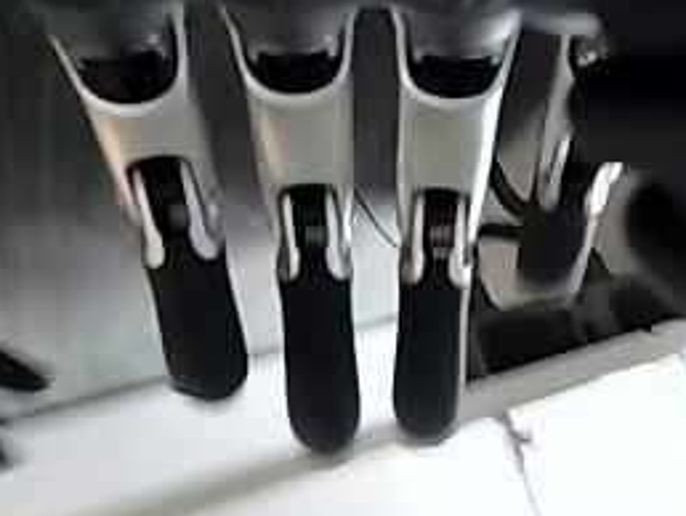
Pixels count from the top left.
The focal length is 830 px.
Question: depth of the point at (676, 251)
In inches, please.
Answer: 2.4 in

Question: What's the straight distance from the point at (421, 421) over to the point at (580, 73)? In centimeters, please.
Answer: 11.8 cm

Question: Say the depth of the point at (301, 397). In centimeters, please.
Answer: 16.8 cm

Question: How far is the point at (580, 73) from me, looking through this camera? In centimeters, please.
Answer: 6.2 cm

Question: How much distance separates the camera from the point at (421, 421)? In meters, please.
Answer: 0.170 m

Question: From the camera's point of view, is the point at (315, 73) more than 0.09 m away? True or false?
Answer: true

